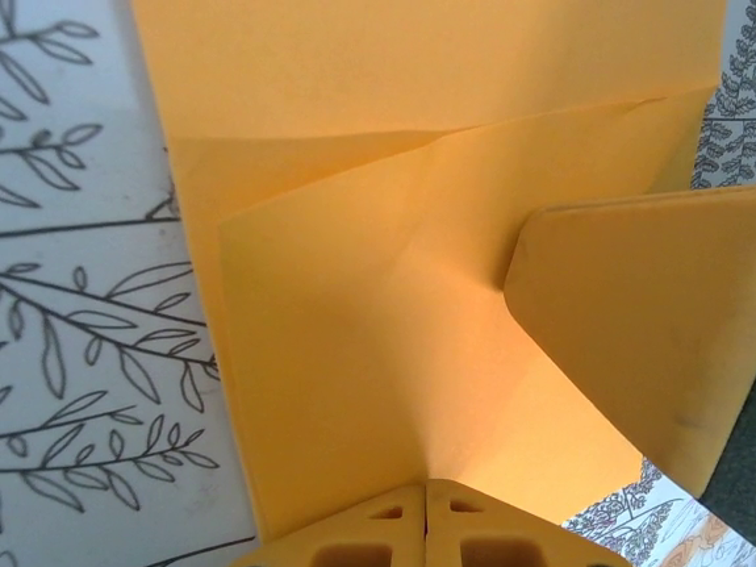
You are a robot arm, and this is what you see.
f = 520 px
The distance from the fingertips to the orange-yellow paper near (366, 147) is 0.064 meters.
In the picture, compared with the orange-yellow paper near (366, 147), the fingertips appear lower.
